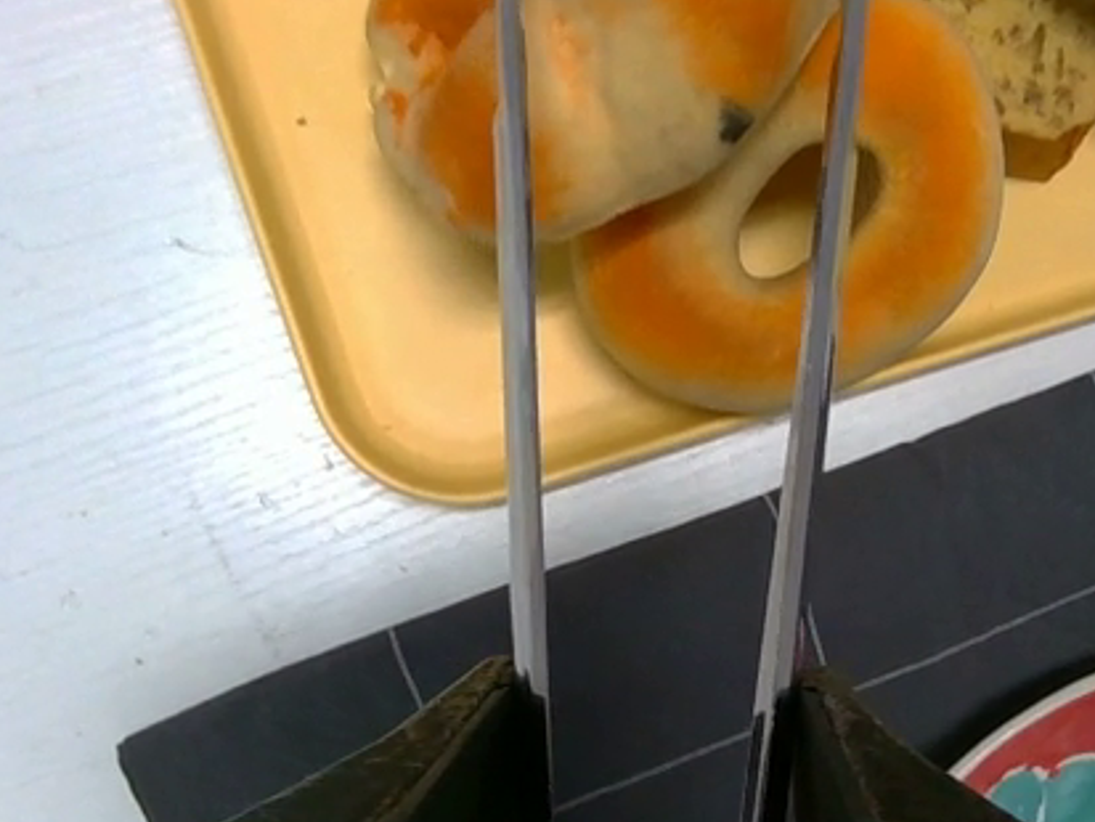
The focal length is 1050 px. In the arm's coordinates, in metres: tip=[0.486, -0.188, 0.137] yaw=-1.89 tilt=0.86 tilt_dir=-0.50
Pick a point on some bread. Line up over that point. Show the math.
Bread: pixel (637, 43)
Where the gripper would land: (589, 616)
Offset right in the image ≈ 0.002 m
Offset up in the image ≈ 0.104 m
Image right, in the arm's axes = (cos(yaw), sin(yaw)) = (cos(-1.89), sin(-1.89)) = (-0.314, -0.949)
Image up, in the arm's axes = (-sin(yaw), cos(yaw)) = (0.949, -0.314)
Move = offset right · image right + offset up · image up = 0.002 · (-0.314, -0.949) + 0.104 · (0.949, -0.314) = (0.098, -0.035) m
Goal = tip + move = (0.486, -0.188) + (0.098, -0.035) = (0.584, -0.223) m
Length of the move = √(0.098² + (-0.035)²) = 0.104 m
Lined up before the move (within 0.02 m)? 0.104 ≥ 0.02, so no
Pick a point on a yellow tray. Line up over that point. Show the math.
Yellow tray: pixel (372, 322)
Where the gripper would land: (589, 616)
Offset right in the image ≈ -0.052 m
Offset up in the image ≈ 0.070 m
Image right, in the arm's axes = (cos(yaw), sin(yaw)) = (cos(-1.89), sin(-1.89)) = (-0.314, -0.949)
Image up, in the arm's axes = (-sin(yaw), cos(yaw)) = (0.949, -0.314)
Move = offset right · image right + offset up · image up = -0.052 · (-0.314, -0.949) + 0.070 · (0.949, -0.314) = (0.083, 0.027) m
Goal = tip + move = (0.486, -0.188) + (0.083, 0.027) = (0.569, -0.161) m
Length of the move = √(0.083² + 0.027²) = 0.087 m
Lined up before the move (within 0.02 m)? 0.087 ≥ 0.02, so no
